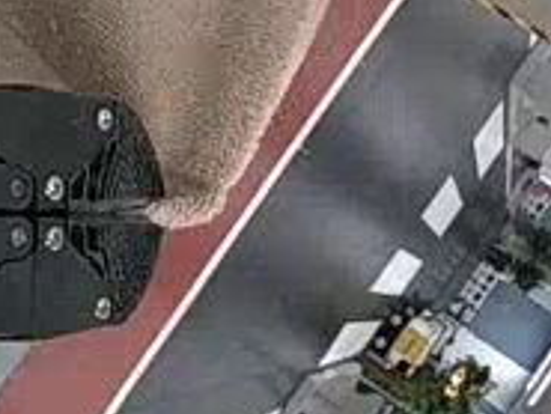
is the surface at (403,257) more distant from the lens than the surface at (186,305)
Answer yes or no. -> yes
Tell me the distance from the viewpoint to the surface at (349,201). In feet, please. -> 14.2 feet
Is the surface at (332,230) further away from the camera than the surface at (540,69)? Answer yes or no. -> no
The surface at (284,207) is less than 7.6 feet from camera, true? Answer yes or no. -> no
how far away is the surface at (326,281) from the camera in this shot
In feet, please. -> 16.6 feet
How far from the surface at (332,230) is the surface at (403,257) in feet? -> 9.8 feet
